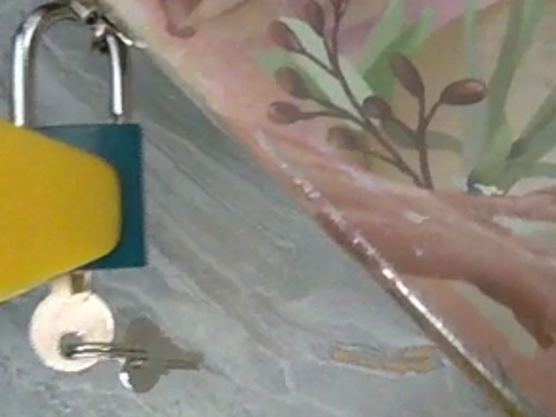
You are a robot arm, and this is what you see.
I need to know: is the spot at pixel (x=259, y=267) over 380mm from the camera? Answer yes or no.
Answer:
no
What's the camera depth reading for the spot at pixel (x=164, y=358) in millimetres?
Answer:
That's 178mm.
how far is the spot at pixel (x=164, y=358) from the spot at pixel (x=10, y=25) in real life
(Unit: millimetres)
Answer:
Just about 106mm.
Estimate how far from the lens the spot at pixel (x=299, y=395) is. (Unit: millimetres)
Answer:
Around 167mm.
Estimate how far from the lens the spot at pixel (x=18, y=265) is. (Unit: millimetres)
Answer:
Approximately 104mm.
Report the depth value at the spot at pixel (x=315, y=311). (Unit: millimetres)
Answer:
I'd say 169mm.
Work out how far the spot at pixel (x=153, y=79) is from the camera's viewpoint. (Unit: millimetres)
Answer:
193mm, roughly.
